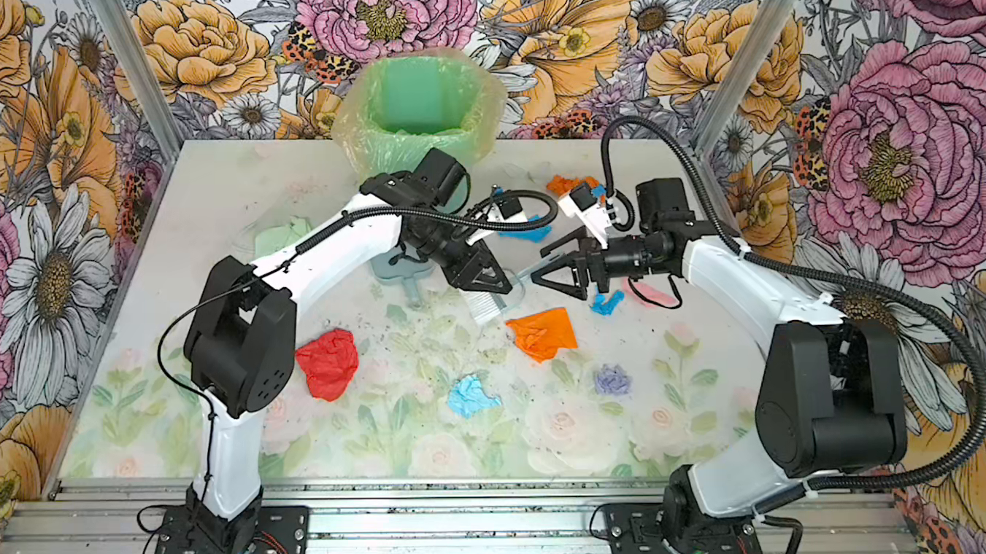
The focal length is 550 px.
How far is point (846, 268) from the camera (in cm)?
87.5
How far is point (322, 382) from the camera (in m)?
0.856
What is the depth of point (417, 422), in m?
0.852
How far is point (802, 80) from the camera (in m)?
0.971
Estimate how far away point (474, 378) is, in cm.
88.0
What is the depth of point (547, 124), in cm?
124.3
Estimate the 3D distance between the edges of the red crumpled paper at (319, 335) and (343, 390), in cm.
9.6
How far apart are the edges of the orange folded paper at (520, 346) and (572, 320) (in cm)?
10.9
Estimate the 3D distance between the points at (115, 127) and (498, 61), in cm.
74.1
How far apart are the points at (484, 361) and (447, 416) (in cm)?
10.9
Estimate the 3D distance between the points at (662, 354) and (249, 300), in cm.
71.2
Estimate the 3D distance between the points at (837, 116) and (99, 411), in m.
1.252
